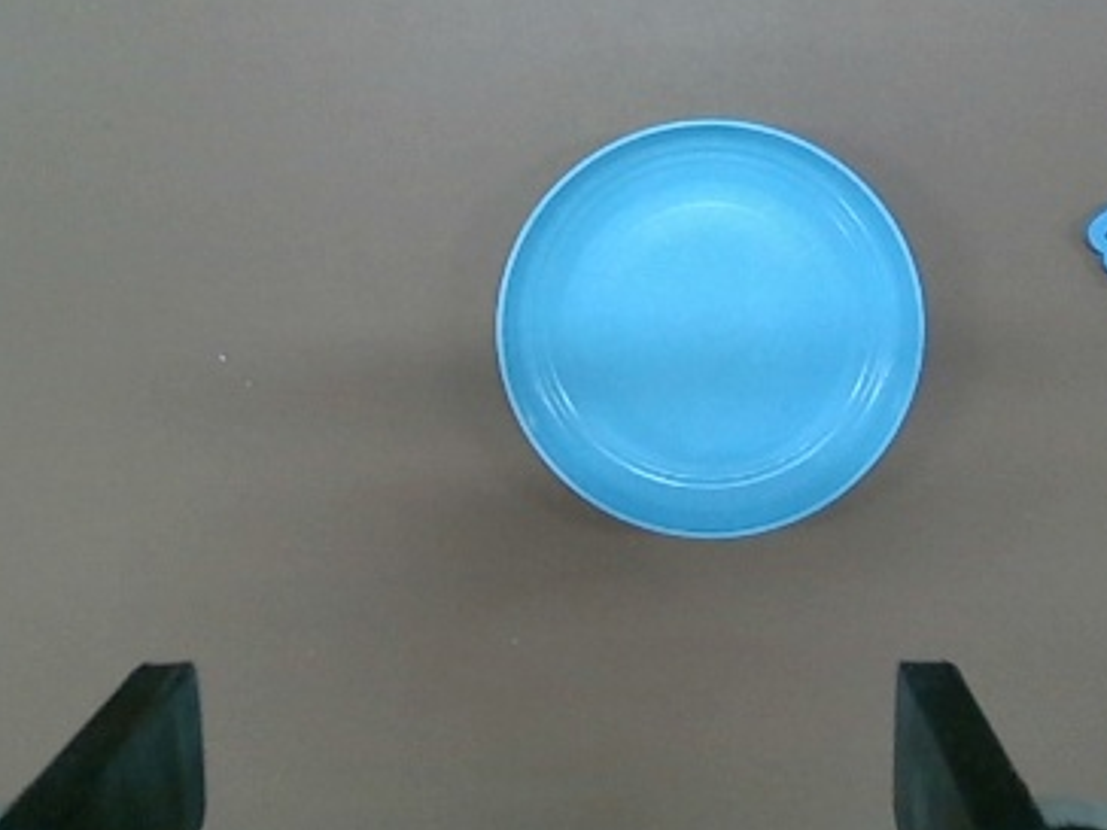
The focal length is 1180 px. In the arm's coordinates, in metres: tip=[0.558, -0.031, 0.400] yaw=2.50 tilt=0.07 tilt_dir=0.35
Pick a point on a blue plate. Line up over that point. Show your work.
Blue plate: at (710, 329)
Spot straight below the gripper: (637, 253)
Gap right in the image ≈ 0.033 m
Gap up in the image ≈ -0.038 m
Image right, in the arm's axes = (cos(yaw), sin(yaw)) = (cos(2.50), sin(2.50)) = (-0.801, 0.598)
Image up, in the arm's axes = (-sin(yaw), cos(yaw)) = (-0.598, -0.801)
Move = gap right · image right + gap up · image up = 0.033 · (-0.801, 0.598) + (-0.038) · (-0.598, -0.801) = (-0.004, 0.050) m
New position = tip + move = (0.558, -0.031) + (-0.004, 0.050) = (0.554, 0.019) m
Length of the move = √((-0.004)² + 0.050²) = 0.050 m
Already lined up (within 0.02 m)? 0.050 ≥ 0.02, so no
